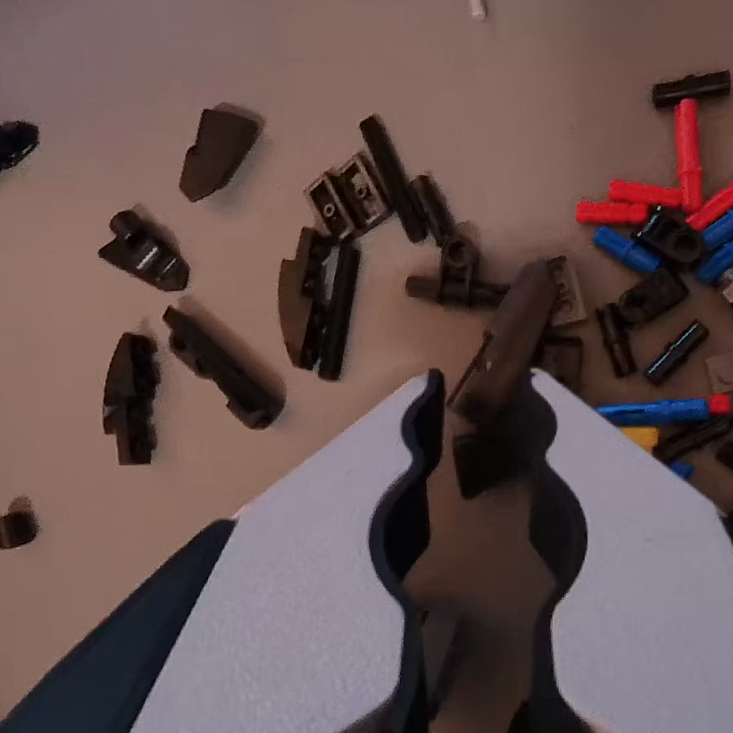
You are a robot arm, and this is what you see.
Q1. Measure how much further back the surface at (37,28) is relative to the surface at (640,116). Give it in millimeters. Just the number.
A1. 57

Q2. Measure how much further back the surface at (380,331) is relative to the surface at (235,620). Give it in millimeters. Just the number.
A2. 96

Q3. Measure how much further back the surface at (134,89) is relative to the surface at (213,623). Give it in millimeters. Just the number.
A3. 126

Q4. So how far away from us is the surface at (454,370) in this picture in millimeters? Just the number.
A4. 168

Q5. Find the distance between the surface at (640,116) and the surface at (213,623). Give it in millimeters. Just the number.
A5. 141

